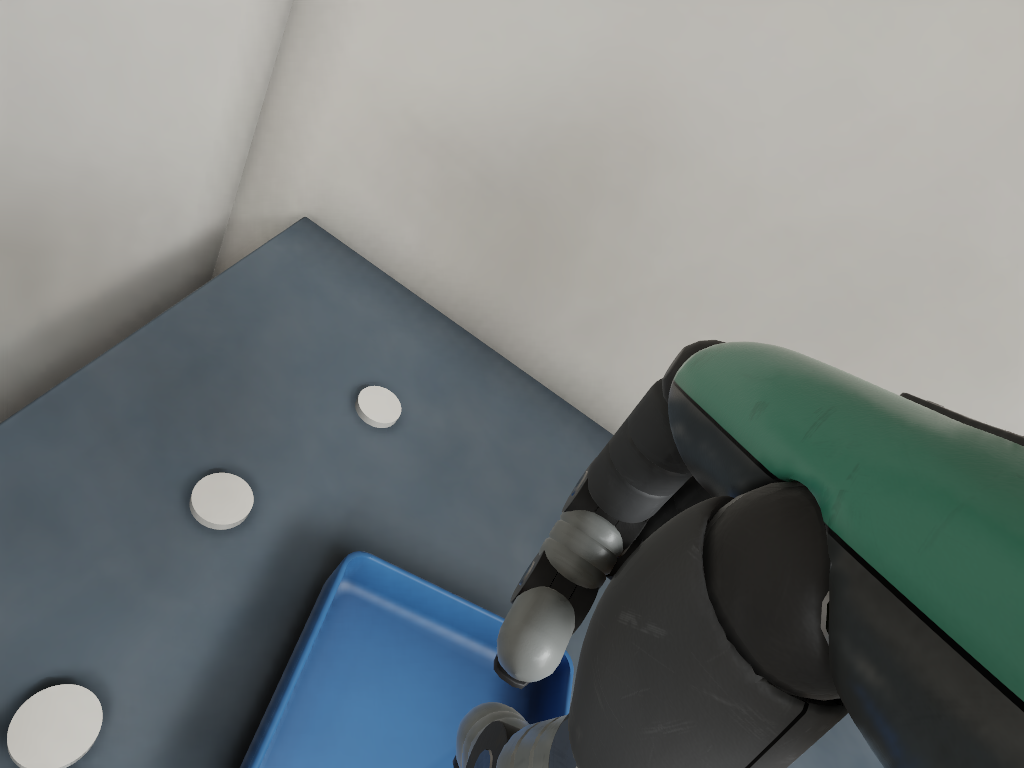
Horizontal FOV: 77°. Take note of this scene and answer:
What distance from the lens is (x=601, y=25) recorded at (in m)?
0.324

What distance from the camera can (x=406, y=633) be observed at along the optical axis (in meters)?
0.299

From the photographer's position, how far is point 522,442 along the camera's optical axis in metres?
0.419

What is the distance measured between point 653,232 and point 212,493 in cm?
27.2

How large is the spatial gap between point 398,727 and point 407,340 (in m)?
0.230

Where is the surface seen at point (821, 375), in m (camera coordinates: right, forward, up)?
(0.054, 0.112, 0.001)

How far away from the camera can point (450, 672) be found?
29.8 cm

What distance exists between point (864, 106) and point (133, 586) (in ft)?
1.274

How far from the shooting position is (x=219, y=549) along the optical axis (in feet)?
0.924

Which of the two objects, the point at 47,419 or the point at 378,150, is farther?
the point at 378,150

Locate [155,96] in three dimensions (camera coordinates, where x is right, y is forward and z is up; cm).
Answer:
(-17.1, 31.0, 13.8)

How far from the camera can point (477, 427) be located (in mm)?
406

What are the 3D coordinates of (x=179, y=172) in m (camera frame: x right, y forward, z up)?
(-0.191, 0.370, 0.122)

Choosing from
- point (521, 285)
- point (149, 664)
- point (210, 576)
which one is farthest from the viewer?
point (521, 285)

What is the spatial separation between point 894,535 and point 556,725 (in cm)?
8.9

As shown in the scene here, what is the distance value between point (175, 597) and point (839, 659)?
259mm

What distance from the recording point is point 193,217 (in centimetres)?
41.9

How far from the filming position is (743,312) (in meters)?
0.389

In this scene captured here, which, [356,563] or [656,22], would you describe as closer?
[356,563]

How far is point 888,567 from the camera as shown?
7.4 centimetres

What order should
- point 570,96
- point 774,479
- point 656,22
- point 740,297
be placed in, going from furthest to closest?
1. point 740,297
2. point 570,96
3. point 656,22
4. point 774,479

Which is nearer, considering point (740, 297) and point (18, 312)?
point (18, 312)
